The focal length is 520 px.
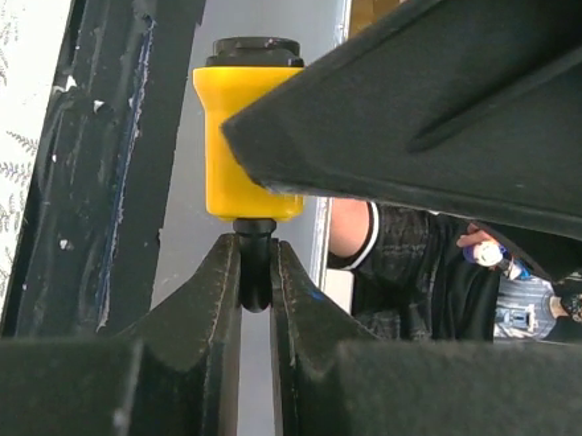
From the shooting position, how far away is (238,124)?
0.328 ft

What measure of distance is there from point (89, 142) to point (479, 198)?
28.3 centimetres

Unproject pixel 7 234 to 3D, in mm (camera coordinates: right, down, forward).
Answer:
(-151, 9, 267)

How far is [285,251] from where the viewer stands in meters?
0.130

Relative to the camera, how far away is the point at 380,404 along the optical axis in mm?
36

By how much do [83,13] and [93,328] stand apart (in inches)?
7.92

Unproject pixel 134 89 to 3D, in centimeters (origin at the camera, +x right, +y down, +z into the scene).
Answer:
(-11.2, -9.2, 36.0)

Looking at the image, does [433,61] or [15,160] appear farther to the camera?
[15,160]

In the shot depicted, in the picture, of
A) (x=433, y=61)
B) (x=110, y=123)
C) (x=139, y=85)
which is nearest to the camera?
(x=433, y=61)

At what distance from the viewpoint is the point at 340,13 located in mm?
848

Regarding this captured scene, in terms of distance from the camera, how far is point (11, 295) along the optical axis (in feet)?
0.907

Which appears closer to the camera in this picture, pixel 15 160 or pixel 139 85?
pixel 15 160

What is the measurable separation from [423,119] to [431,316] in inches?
37.83

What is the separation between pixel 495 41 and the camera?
3.63 inches

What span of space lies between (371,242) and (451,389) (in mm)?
909

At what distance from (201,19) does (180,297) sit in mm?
392

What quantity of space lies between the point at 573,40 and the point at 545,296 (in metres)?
1.018

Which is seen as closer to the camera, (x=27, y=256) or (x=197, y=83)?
(x=197, y=83)

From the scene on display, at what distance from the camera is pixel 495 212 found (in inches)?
3.78

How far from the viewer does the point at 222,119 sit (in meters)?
0.111

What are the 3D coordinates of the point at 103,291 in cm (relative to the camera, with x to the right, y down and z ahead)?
(-12.5, 4.9, 34.2)

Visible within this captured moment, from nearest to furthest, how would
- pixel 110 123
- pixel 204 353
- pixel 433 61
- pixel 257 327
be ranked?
1. pixel 204 353
2. pixel 433 61
3. pixel 110 123
4. pixel 257 327

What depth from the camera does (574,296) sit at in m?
0.983
